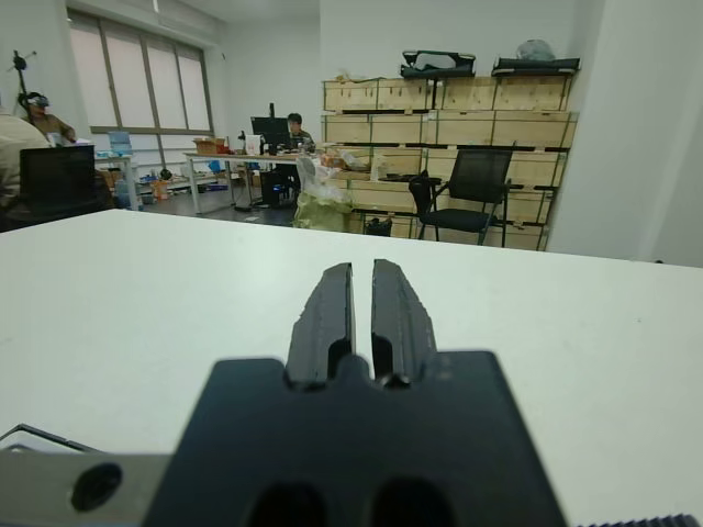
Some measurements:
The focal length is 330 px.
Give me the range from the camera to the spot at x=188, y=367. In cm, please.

It's 26.4 centimetres away.

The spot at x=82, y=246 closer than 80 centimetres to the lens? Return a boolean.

true

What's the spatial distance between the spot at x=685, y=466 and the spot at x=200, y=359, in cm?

My estimate is 34.3 centimetres.

